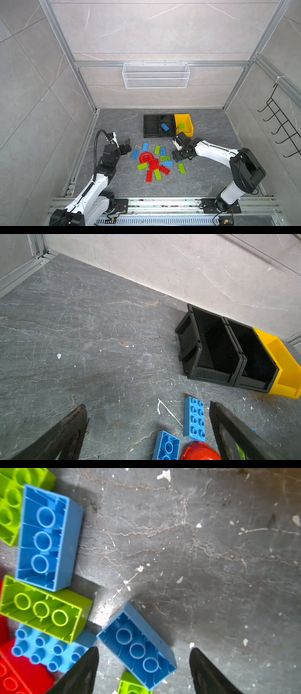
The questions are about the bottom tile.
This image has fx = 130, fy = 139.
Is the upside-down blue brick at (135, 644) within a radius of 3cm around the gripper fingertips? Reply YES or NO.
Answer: YES
